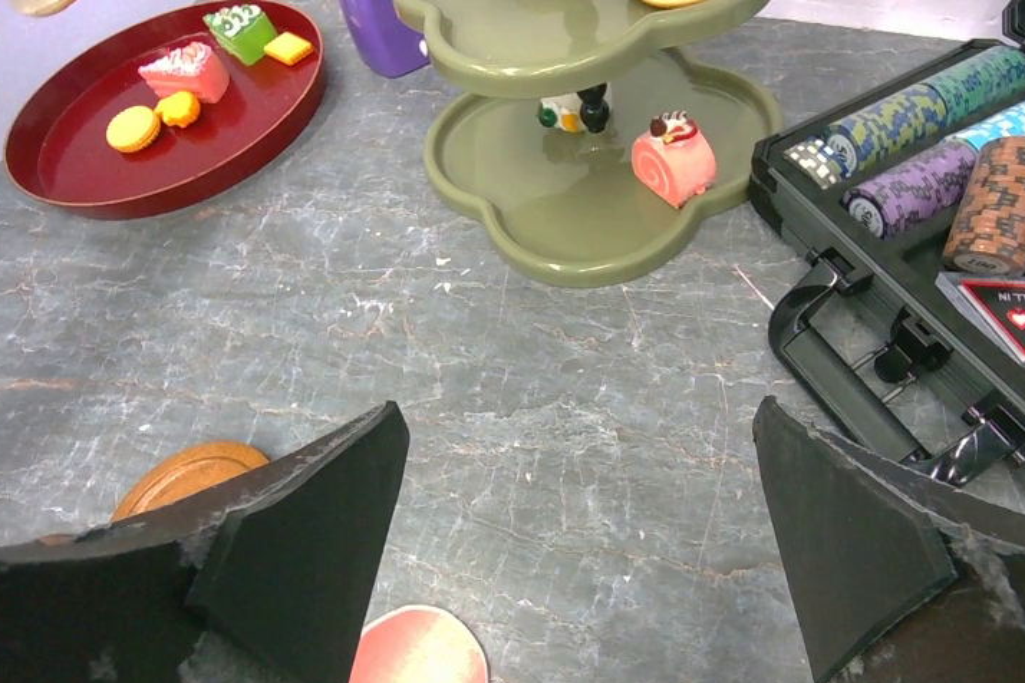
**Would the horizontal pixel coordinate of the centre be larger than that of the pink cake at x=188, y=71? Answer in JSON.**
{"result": "yes"}

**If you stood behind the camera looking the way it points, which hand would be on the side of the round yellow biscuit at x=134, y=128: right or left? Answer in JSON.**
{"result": "left"}

